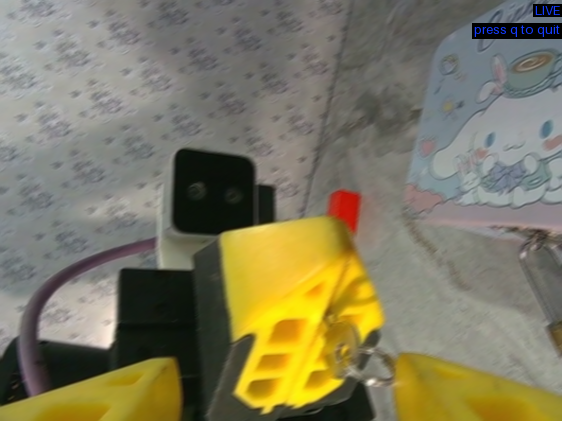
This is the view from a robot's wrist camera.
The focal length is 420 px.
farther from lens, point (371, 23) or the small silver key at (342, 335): point (371, 23)
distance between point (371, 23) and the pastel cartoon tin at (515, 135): 48.3 centimetres
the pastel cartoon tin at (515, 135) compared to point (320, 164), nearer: the pastel cartoon tin at (515, 135)
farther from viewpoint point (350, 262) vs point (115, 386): point (350, 262)
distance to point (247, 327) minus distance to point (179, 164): -8.5 centimetres
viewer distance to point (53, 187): 65.5 centimetres
